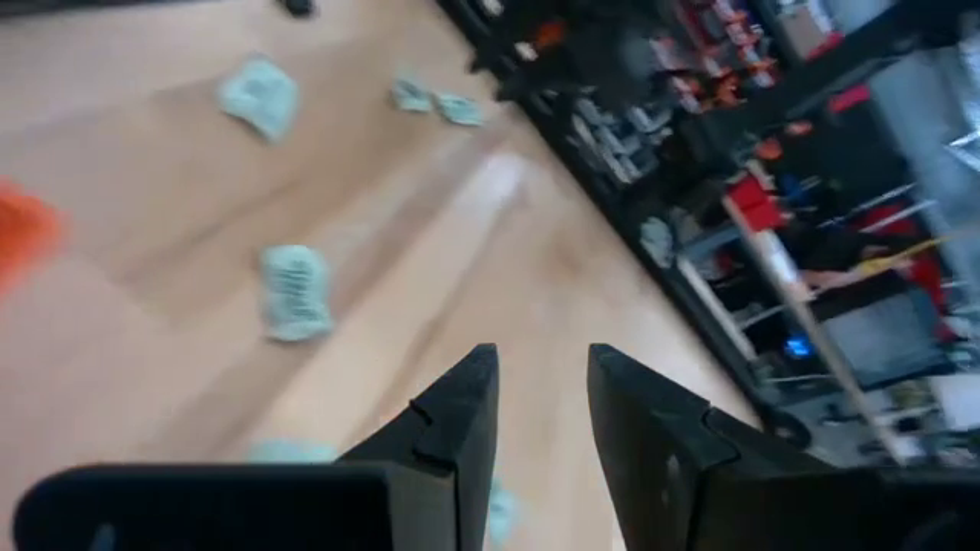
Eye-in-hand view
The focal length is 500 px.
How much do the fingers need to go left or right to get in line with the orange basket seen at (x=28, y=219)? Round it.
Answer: Left: 13 centimetres.
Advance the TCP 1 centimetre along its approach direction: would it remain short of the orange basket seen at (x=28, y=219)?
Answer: Yes.
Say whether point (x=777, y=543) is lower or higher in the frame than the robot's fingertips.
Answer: Lower.
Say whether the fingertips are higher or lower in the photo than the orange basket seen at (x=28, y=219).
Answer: Lower.
